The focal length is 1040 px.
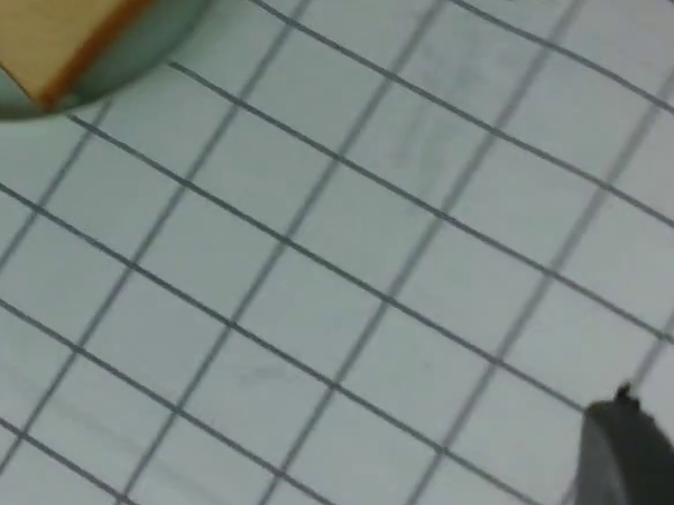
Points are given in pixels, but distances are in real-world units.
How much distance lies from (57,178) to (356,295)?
0.442 feet

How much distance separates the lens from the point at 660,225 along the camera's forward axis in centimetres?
42.0

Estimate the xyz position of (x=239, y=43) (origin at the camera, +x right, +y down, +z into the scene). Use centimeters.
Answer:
(-4.1, -8.9, 43.8)

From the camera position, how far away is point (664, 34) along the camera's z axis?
1.411ft

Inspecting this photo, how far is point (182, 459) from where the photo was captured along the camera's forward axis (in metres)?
0.414

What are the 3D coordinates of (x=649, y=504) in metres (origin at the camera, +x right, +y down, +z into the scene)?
(0.026, 0.021, 0.091)

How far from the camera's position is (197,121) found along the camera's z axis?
17.09 inches

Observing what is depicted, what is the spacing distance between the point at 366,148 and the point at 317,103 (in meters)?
0.028

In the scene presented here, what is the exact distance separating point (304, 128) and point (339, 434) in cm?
12.5

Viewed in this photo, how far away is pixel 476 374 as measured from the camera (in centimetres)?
41.4

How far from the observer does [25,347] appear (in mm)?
422

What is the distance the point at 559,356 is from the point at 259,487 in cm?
12.7

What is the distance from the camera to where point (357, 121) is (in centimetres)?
43.1

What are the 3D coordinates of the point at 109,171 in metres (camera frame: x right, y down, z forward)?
(-0.095, -0.034, 0.432)

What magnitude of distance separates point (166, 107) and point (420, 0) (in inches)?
4.53

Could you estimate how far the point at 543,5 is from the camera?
17.08 inches

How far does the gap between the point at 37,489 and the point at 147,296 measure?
3.46 inches

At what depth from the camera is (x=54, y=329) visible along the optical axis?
0.423 metres
